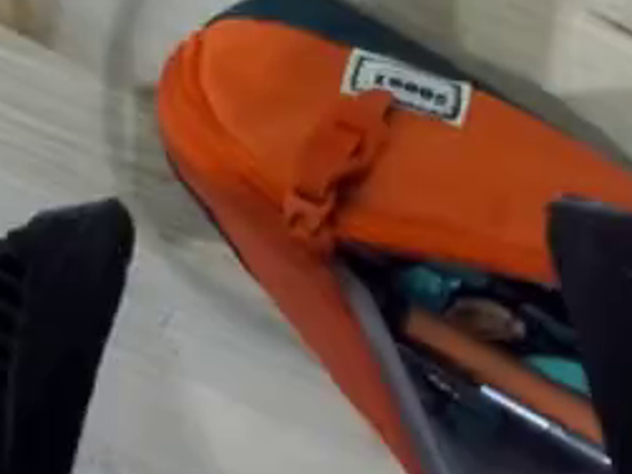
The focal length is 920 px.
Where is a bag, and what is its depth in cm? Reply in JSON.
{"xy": [378, 172], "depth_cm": 23.1}
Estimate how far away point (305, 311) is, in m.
0.25
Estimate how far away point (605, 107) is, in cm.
31.0
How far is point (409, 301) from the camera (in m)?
0.29
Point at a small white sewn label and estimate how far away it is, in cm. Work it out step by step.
Location: (429, 94)
Opposite edges: (345, 69), (468, 104)
Size in the image = sqrt((468 - 345)^2 + (104 - 69)^2) = 128 px
Actual size ≈ 3.8 cm
Depth = focal length * actual size / size in the image = 920 * 3.8 / 128 = 27.3 cm
